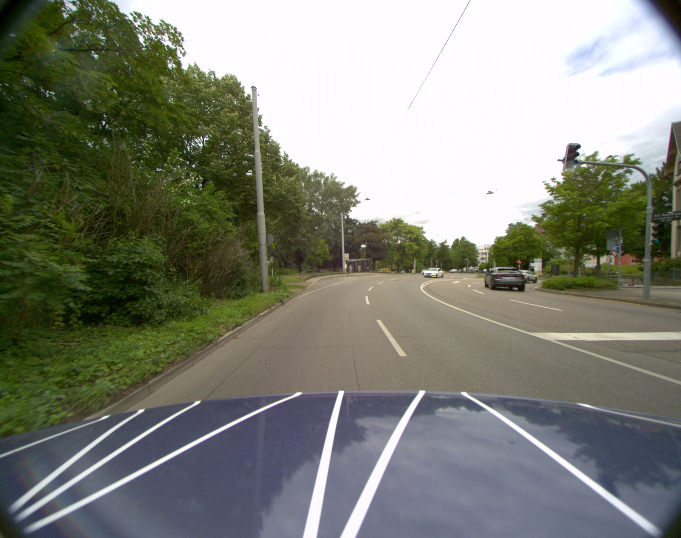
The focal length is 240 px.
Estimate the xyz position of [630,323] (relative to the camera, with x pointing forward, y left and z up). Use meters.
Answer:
(6.81, -8.23, -1.47)

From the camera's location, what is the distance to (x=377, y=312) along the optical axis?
366 inches

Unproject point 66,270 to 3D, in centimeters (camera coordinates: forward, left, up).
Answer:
(314, 362, 2)

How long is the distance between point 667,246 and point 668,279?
10849 mm

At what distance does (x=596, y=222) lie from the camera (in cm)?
1428

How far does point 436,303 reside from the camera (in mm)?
11368

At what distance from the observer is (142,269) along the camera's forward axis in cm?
430

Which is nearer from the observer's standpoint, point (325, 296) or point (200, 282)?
point (200, 282)

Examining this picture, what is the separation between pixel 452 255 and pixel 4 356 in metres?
71.0

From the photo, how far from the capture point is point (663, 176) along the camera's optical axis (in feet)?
82.7

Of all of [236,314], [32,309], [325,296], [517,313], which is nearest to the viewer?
[32,309]

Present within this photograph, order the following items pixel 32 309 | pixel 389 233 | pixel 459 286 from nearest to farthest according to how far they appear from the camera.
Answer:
pixel 32 309 < pixel 459 286 < pixel 389 233

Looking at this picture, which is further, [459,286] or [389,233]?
[389,233]

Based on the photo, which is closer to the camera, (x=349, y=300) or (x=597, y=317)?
(x=597, y=317)

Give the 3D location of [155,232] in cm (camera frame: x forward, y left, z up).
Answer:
(596, 464, 99)

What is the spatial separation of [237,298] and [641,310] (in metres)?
15.6

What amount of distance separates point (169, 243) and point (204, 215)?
2.31 m

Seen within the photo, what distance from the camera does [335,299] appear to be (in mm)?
13039

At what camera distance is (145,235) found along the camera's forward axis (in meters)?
5.71

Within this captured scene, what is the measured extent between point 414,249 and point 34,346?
48.5 m

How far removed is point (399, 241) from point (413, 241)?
3.34m

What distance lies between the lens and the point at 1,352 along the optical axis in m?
3.21

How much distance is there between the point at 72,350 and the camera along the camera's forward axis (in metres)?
3.80
